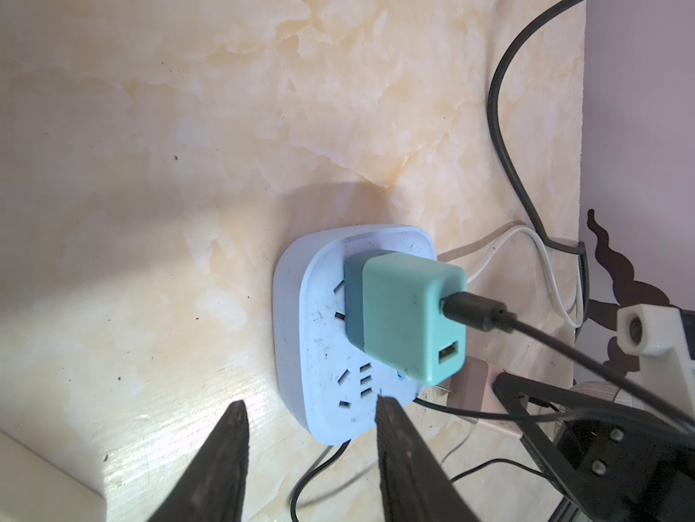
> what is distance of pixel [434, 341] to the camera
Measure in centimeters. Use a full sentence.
The range from the camera to pixel [434, 341] is 12.3 centimeters.
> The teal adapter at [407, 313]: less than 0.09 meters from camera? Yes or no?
no
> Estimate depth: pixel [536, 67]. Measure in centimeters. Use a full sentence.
Pixel [536, 67] appears at a camera distance of 31.5 centimeters.
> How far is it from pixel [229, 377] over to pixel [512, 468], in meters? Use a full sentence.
The Euclidean distance from pixel [229, 377] to pixel [512, 468] measures 0.360 meters.
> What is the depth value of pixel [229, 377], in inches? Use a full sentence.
Pixel [229, 377] appears at a camera distance of 6.0 inches.
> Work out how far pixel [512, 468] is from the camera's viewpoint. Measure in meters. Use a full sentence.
The distance between the lens and pixel [512, 468] is 0.382 meters.
